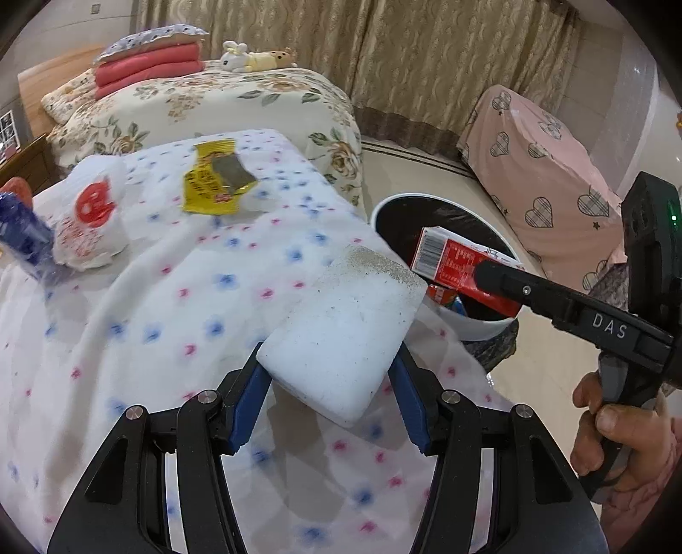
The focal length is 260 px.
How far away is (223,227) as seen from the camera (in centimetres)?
19.0

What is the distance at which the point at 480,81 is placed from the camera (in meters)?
1.316

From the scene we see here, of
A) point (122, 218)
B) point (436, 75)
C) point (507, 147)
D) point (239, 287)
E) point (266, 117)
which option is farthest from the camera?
point (436, 75)

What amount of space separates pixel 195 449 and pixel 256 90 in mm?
946

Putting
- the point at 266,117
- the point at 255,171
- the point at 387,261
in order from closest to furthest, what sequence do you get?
the point at 387,261 → the point at 255,171 → the point at 266,117

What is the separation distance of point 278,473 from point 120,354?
0.360ft

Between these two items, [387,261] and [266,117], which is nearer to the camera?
[387,261]

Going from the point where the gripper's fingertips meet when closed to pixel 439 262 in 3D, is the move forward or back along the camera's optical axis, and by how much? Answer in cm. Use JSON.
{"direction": "forward", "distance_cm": 4.2}

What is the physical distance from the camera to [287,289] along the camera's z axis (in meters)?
0.166

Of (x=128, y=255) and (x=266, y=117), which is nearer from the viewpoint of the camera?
(x=128, y=255)

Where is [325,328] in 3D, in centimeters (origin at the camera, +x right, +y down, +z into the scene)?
(-0.1, 1.9, 10.4)

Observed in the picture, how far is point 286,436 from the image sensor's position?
0.353ft

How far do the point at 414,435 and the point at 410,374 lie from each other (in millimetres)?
24

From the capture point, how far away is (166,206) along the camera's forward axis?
202 mm

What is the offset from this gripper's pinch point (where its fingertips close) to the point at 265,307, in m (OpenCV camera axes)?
(-0.037, -0.018, 0.024)

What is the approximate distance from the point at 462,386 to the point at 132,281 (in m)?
0.224

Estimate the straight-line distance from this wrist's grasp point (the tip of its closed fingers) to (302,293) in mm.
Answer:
46

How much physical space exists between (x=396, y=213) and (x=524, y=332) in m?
0.916

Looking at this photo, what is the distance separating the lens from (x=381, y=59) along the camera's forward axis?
4.319ft

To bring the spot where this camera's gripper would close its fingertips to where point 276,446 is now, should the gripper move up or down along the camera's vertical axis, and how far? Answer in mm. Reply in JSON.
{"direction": "down", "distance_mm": 43}

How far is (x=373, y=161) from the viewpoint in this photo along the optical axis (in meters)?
1.487

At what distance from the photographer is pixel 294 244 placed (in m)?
0.193

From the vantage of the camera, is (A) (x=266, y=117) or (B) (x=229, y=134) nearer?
(B) (x=229, y=134)

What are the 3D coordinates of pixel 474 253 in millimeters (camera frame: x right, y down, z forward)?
(100, -18, 160)

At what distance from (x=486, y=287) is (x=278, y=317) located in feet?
0.417

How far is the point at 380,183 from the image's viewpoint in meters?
1.301

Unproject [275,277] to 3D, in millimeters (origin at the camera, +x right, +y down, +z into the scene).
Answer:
(-35, -2, 171)
